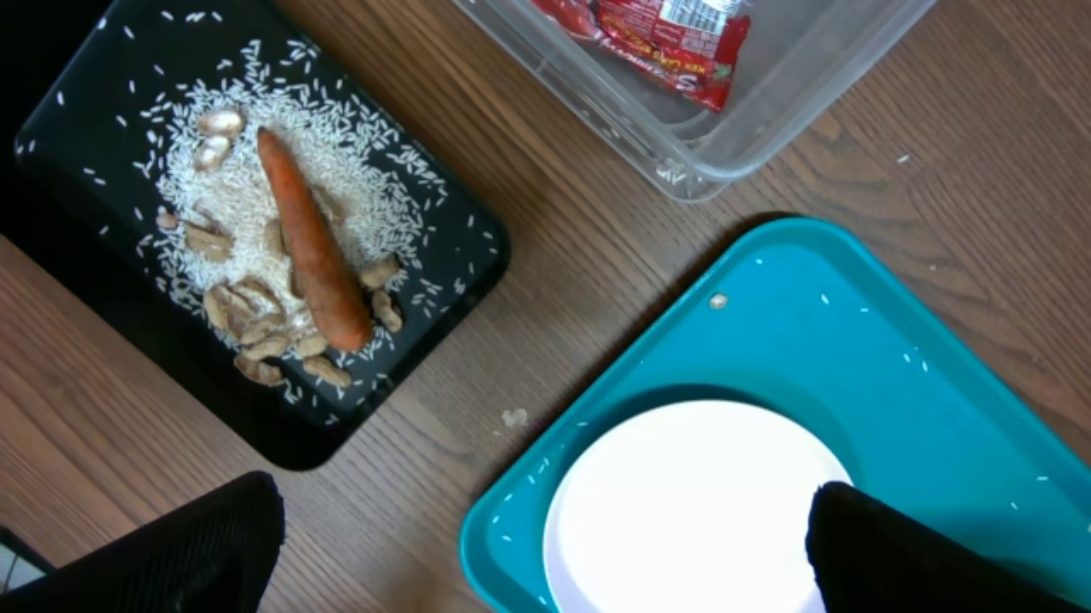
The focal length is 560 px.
**Question:** Is the orange carrot stick at (331, 290) too wide to fit in the gripper, which opens to 4 centimetres? Reply YES or NO.
**Answer:** NO

**Question:** If the teal tray at (824, 348) were picked up and set down at the orange carrot stick at (331, 290), which way would it have moved across the image: left or right?
**Answer:** left

